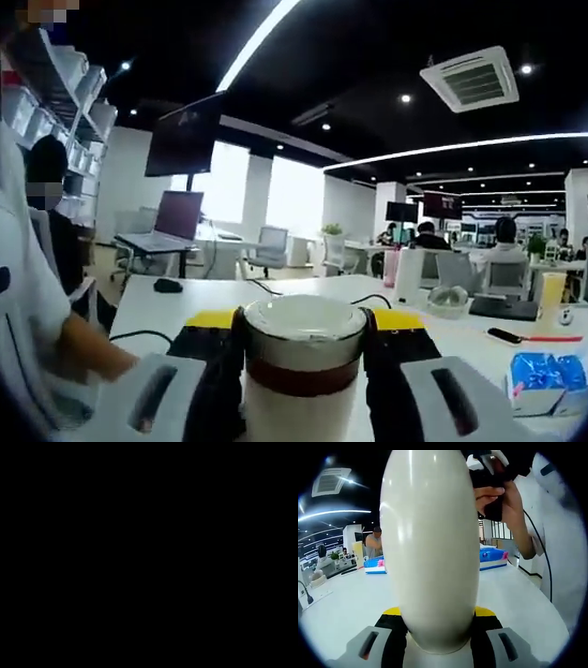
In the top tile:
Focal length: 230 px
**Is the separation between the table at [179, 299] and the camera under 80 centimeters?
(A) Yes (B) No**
(A)

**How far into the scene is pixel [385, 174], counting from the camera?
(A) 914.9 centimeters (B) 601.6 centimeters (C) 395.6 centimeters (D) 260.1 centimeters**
(B)

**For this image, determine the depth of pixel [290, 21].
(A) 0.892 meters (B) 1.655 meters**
(B)

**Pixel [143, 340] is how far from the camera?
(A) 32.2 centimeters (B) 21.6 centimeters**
(A)

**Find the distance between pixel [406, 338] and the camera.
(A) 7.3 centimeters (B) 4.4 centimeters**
(A)

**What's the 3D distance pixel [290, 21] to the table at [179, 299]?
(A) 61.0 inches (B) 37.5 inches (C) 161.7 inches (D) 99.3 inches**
(D)

